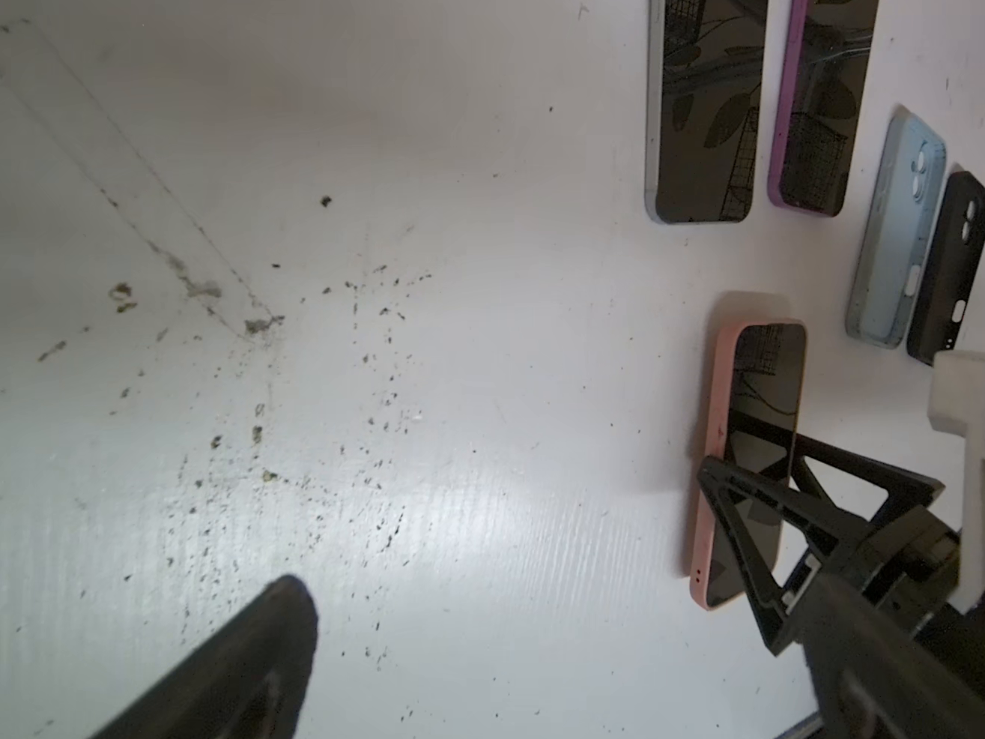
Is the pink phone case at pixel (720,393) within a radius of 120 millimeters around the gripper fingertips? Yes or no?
No.

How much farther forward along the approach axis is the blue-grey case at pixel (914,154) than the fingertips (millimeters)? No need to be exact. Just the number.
318

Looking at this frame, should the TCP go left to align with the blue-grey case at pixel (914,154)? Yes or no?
No.

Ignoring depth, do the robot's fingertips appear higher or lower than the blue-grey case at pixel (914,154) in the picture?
Lower.

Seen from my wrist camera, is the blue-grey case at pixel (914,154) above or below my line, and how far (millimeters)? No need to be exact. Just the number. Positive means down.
-26

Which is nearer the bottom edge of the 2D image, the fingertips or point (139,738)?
Point (139,738).

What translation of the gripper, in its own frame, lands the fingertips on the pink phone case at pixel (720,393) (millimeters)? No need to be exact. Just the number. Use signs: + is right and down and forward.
88, 64, 160

